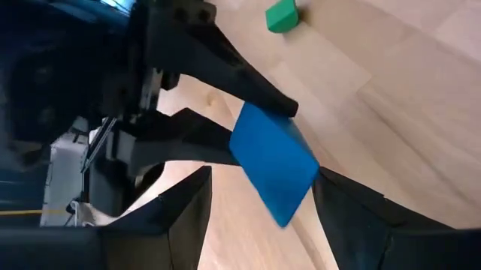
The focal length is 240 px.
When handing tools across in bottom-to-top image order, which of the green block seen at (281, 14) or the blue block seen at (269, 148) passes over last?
the green block
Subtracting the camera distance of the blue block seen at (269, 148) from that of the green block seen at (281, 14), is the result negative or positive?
positive
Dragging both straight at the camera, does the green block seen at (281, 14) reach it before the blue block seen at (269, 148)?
no
